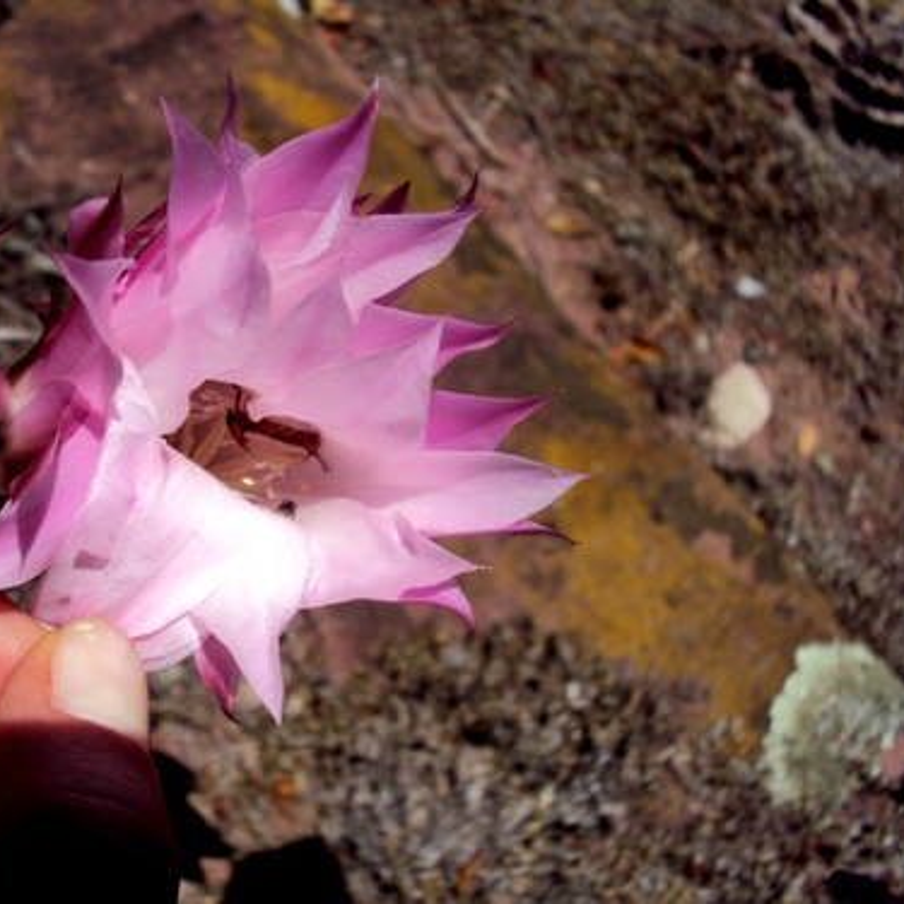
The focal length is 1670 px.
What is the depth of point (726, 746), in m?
0.275
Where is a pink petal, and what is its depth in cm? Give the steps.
Position in the image: (456, 490)
Edge pixels: (329, 488), (582, 478)
Apparent size = √((582 − 329)² + (488 − 478)²) = 253 px
Actual size ≈ 2.5 cm
Distance = focal length × actual size ÷ apparent size = 1670 × 2.5 ÷ 253 = 16.5 cm
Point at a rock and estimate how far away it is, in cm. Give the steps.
Position in the image: (736, 406)
Edge pixels: (721, 447), (750, 367)
Apparent size = √((750 − 721)² + (447 − 367)²) = 85 px
Actual size ≈ 1.8 cm
Distance = focal length × actual size ÷ apparent size = 1670 × 1.8 ÷ 85 = 35.4 cm
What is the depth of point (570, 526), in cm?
27.2
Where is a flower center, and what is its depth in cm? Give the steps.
Position in the image: (247, 447)
Edge pixels: (189, 411), (312, 488)
Apparent size = √((312 − 189)² + (488 − 411)²) = 145 px
Actual size ≈ 1.6 cm
Distance = focal length × actual size ÷ apparent size = 1670 × 1.6 ÷ 145 = 18.4 cm
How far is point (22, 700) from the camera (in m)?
0.165
